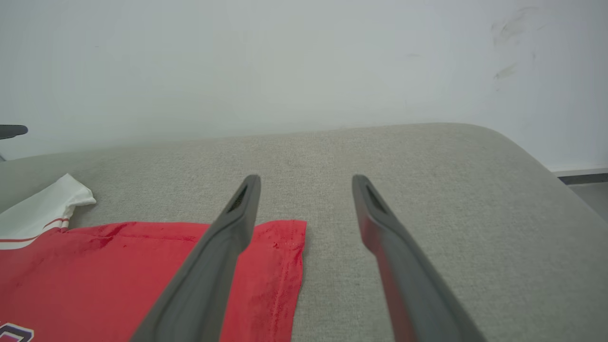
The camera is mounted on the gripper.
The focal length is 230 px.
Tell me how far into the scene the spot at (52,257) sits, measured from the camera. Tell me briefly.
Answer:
The depth at the spot at (52,257) is 227 mm.
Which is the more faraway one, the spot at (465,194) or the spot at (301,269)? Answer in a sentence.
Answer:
Between the spot at (465,194) and the spot at (301,269), the more distant from the lens is the spot at (465,194).
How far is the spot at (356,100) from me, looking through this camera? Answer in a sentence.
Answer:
From the viewpoint of this photo, the spot at (356,100) is 531 mm away.
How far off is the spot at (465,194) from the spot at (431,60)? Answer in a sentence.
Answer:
The straight-line distance between the spot at (431,60) and the spot at (465,194) is 344 mm.
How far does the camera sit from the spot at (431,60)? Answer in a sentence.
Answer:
The camera's distance to the spot at (431,60) comes out to 471 mm.
